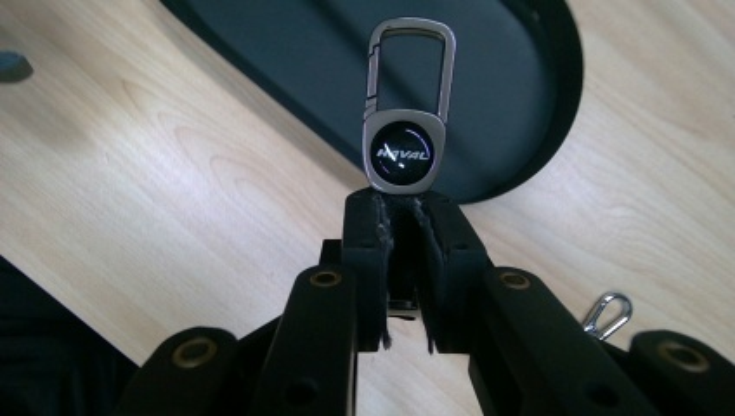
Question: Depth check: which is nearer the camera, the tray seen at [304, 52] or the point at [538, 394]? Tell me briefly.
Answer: The point at [538, 394].

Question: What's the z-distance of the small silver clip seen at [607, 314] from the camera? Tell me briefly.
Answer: I'd say 10.0 in.

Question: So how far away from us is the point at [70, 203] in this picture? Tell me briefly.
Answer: It's roughly 9.6 in from the lens.

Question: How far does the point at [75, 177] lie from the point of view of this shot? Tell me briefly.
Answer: I'd say 9.6 in.

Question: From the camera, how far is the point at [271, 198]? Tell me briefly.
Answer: The depth is 9.7 in.

